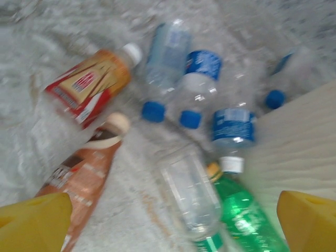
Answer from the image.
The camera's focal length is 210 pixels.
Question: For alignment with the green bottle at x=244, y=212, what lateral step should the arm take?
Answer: 90 mm to the right.

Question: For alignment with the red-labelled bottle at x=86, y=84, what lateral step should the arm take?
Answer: 97 mm to the left.

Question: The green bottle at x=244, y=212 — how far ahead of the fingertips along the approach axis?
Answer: 116 mm.

